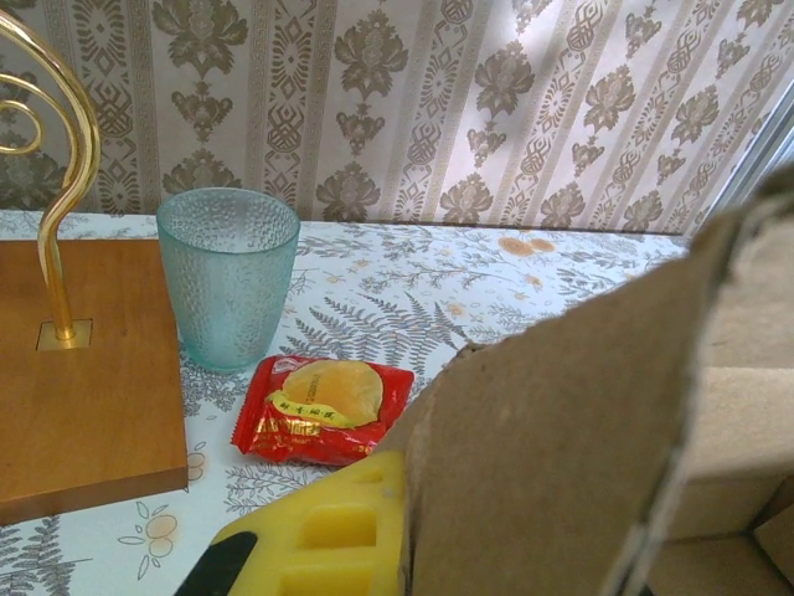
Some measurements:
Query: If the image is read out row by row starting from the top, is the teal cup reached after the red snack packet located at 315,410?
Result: no
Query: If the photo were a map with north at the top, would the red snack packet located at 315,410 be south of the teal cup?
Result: yes
